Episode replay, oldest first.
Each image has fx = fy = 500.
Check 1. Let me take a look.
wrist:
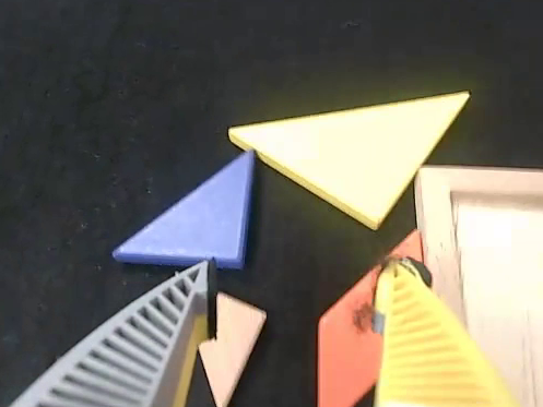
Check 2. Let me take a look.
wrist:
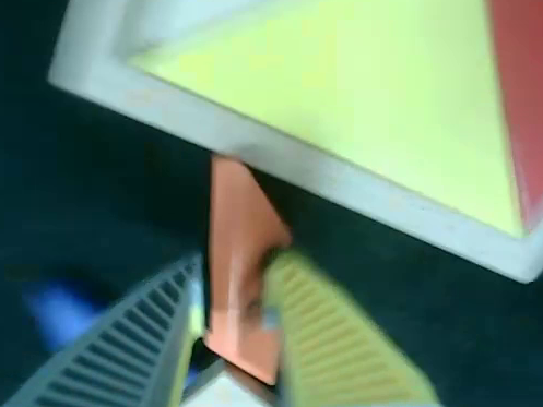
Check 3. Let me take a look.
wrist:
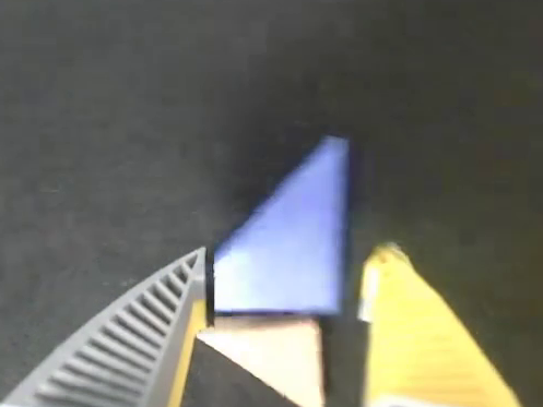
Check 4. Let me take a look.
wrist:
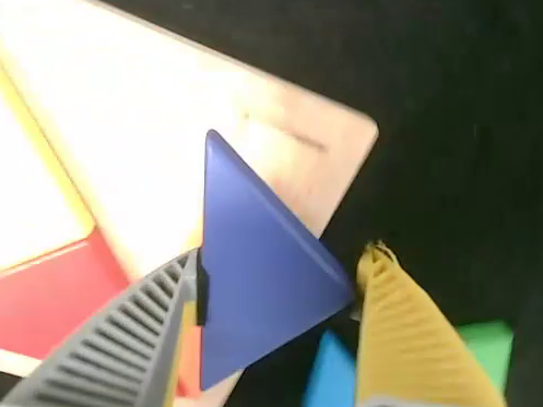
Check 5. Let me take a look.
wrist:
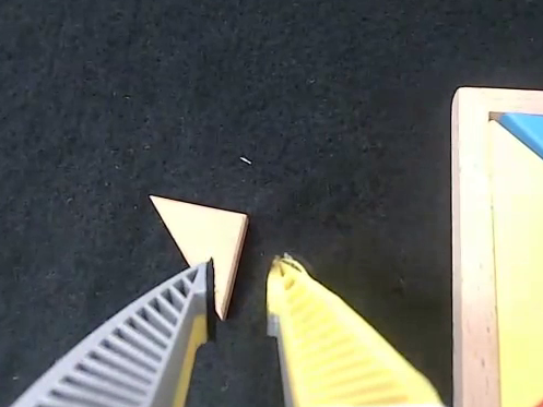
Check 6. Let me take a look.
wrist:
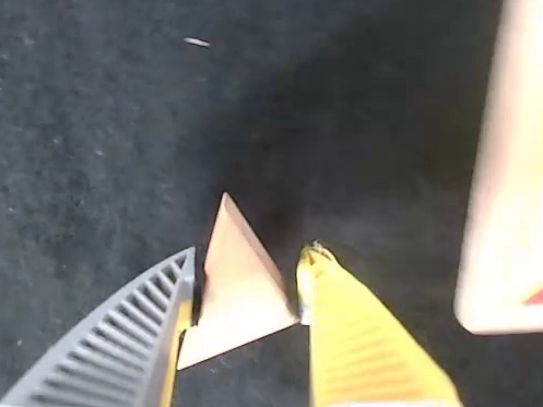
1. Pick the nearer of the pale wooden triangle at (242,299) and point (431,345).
The pale wooden triangle at (242,299)
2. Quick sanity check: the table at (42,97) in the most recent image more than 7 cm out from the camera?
Yes
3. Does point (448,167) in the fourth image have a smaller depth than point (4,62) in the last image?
No
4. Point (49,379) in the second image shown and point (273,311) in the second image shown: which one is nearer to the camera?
Point (49,379) in the second image shown
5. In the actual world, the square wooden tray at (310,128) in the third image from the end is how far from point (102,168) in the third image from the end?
5.8 cm
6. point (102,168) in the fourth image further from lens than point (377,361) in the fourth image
Yes
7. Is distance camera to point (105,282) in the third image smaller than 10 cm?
No
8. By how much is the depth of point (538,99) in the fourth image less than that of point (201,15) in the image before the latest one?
6.4 cm
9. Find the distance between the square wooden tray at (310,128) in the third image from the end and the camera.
13.0 cm
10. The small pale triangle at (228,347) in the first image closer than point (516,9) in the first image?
Yes
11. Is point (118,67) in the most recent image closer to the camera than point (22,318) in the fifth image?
Yes
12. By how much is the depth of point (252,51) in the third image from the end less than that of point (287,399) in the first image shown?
3.5 cm
